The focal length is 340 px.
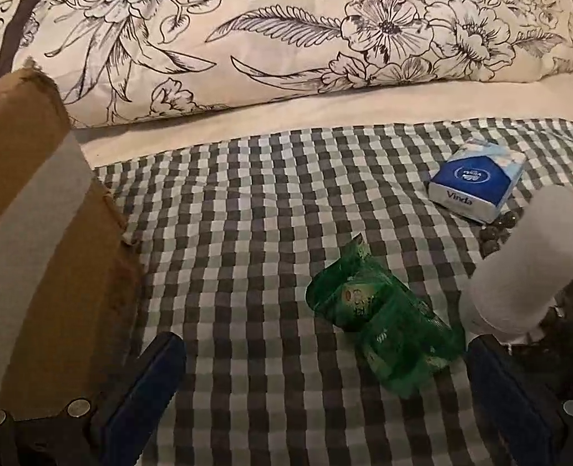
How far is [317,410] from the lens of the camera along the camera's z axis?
146 mm

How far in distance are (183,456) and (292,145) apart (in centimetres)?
24.7

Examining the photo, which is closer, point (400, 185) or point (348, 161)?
point (400, 185)

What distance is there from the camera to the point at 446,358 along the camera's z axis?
0.458ft

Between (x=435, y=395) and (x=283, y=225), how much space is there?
0.143 meters

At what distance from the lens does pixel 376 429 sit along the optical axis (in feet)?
0.440

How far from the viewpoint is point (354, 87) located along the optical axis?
0.347m

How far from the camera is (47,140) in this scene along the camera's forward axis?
0.121 metres

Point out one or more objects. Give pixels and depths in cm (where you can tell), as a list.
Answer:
- crumpled green plastic packet (386, 330): 13.7 cm
- grey-and-white checked cloth (283, 203): 24.4 cm
- blue-and-white tissue pack (477, 181): 20.3 cm
- brown cardboard box (6, 236)
- white paper roll (533, 269): 10.1 cm

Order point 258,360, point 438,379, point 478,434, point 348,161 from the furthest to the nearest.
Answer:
point 348,161
point 258,360
point 438,379
point 478,434

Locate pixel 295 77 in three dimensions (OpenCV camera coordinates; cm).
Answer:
(0.7, -15.8, 32.3)

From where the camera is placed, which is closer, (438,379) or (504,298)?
(504,298)

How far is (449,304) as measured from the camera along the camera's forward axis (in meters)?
0.173

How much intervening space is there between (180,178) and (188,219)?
0.177ft

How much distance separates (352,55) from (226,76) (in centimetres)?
12.9

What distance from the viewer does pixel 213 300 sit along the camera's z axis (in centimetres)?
19.6

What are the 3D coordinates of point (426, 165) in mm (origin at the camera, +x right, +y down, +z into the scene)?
(110, -55, 252)

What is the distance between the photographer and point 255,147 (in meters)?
0.294
